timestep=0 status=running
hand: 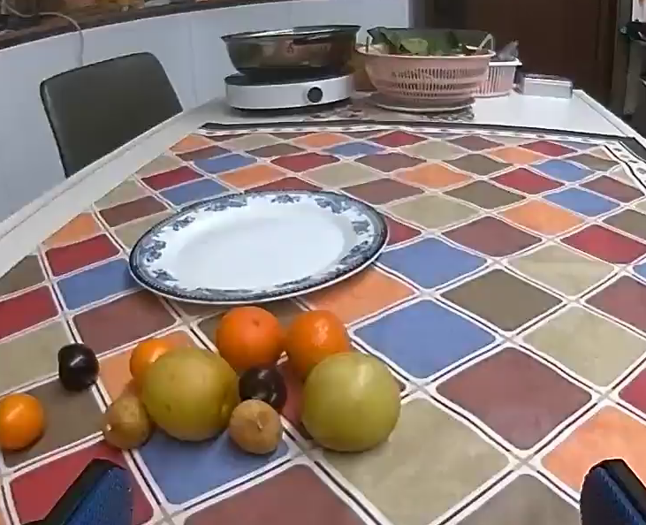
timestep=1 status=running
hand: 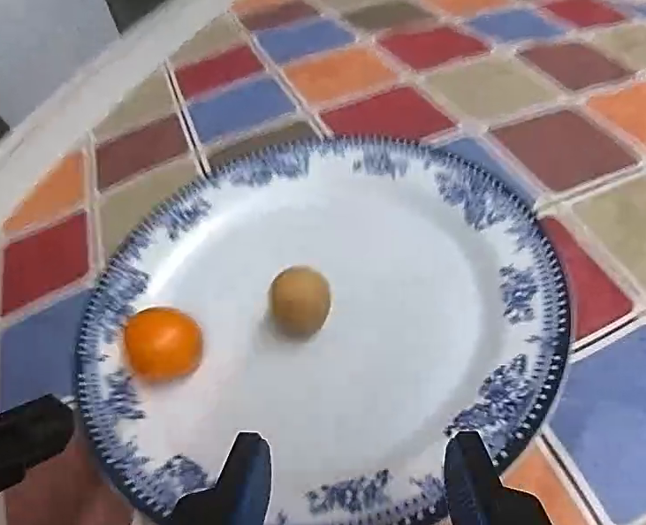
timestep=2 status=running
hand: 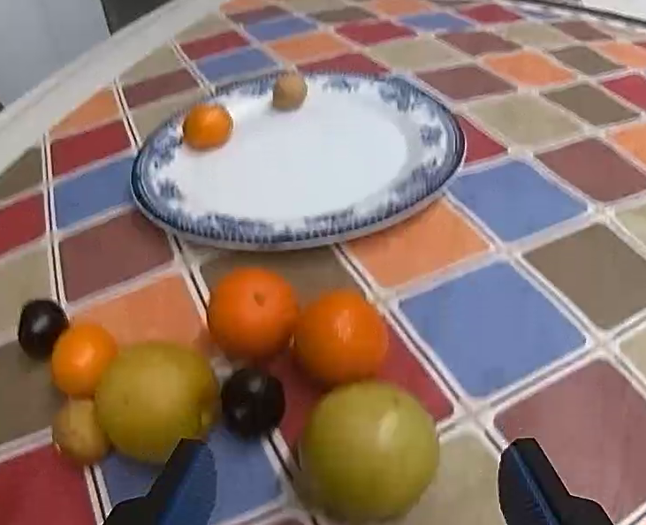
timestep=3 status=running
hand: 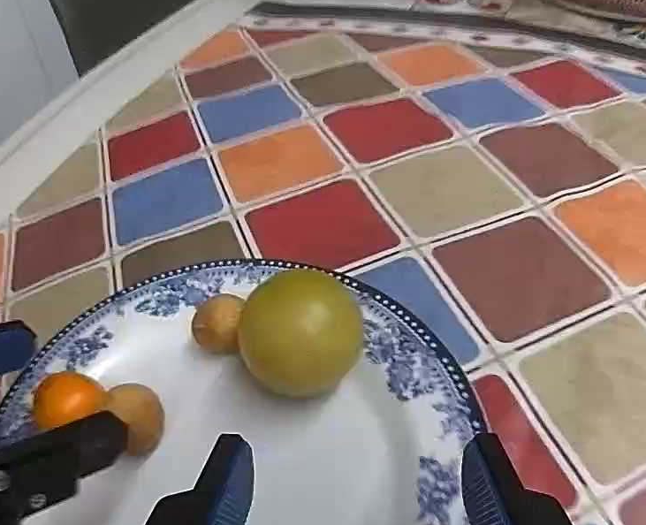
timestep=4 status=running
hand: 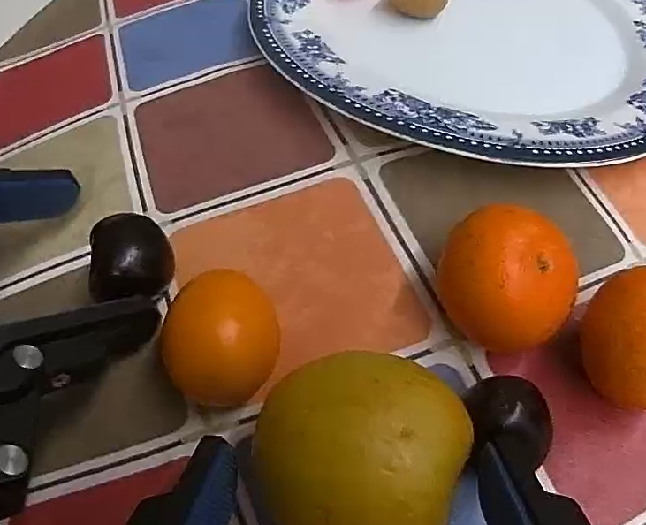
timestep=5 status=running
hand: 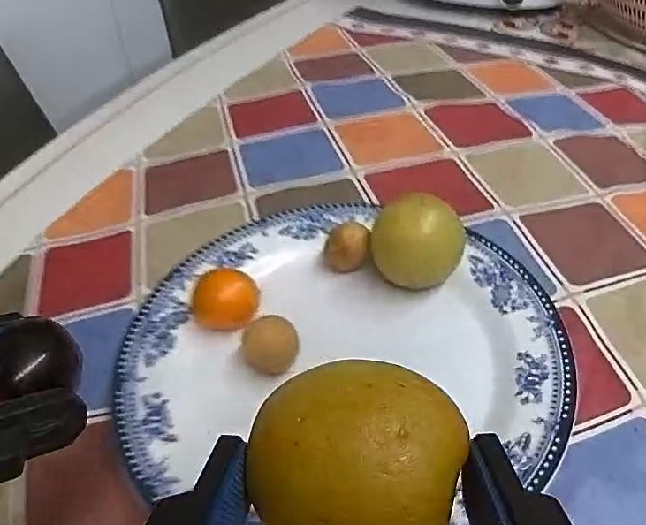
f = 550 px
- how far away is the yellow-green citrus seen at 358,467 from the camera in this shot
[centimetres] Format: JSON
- {"estimate_cm": 10.3}
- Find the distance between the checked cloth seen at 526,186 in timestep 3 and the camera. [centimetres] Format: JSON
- {"estimate_cm": 29.4}
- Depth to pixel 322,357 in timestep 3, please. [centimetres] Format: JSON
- {"estimate_cm": 19.8}
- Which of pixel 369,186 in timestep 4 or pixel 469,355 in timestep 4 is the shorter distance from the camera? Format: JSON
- {"estimate": "pixel 469,355 in timestep 4"}
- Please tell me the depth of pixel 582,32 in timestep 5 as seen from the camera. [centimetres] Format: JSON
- {"estimate_cm": 57.6}
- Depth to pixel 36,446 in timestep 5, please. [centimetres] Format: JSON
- {"estimate_cm": 11.9}
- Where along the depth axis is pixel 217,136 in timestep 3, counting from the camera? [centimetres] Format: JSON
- {"estimate_cm": 37.6}
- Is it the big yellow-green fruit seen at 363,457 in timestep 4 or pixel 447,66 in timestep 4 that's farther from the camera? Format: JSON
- {"estimate": "pixel 447,66 in timestep 4"}
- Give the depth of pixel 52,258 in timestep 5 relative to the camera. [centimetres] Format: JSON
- {"estimate_cm": 33.9}
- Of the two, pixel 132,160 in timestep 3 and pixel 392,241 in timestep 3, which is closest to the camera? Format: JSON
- {"estimate": "pixel 392,241 in timestep 3"}
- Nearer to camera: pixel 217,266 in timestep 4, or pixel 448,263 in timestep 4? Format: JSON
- {"estimate": "pixel 448,263 in timestep 4"}
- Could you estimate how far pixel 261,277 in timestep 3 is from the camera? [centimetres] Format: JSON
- {"estimate_cm": 25.3}
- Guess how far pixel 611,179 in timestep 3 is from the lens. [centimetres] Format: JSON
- {"estimate_cm": 29.1}
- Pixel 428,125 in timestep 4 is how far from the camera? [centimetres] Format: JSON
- {"estimate_cm": 18.3}
